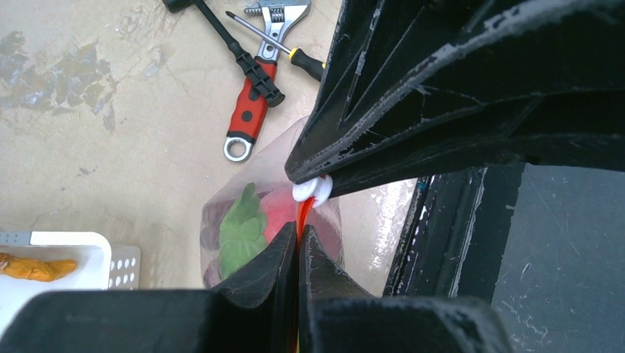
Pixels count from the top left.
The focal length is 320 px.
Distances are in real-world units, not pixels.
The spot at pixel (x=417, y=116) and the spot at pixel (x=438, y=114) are 0.005 m apart.
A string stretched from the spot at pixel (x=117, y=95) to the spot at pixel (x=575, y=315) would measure 0.612 m.
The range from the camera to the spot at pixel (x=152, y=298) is 0.033 m.
